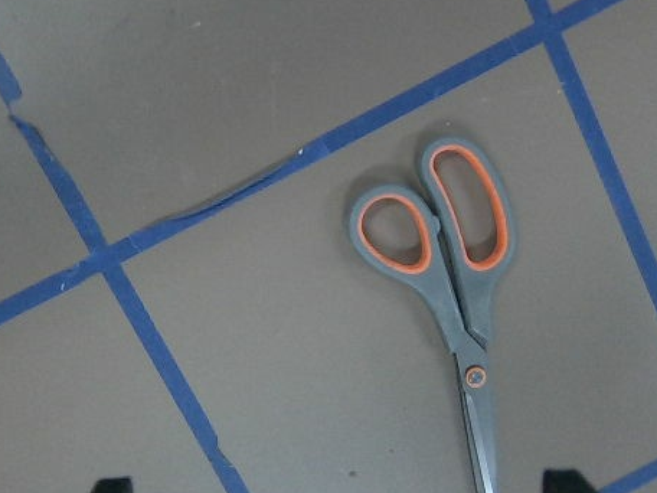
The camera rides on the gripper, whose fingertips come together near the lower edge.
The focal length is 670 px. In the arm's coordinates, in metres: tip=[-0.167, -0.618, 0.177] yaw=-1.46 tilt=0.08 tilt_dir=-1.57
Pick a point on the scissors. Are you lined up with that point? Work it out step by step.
Scissors: pixel (456, 283)
Going straight down, the gripper lands at: (282, 326)
Error right in the image: about 0.087 m
Error up in the image: about 0.021 m
Image right, in the arm's axes = (cos(yaw), sin(yaw)) = (cos(-1.46), sin(-1.46)) = (0.111, -0.994)
Image up, in the arm's axes = (-sin(yaw), cos(yaw)) = (0.994, 0.111)
Move = error right * image right + error up * image up = 0.087 * (0.111, -0.994) + 0.021 * (0.994, 0.111) = (0.031, -0.084) m
Target = tip + move = (-0.167, -0.618) + (0.031, -0.084) = (-0.136, -0.702) m
Distance to move = sqrt(0.031^2 + (-0.084)^2) = 0.090 m
Lined up (within 0.02 m)? 0.090 >= 0.02, so no
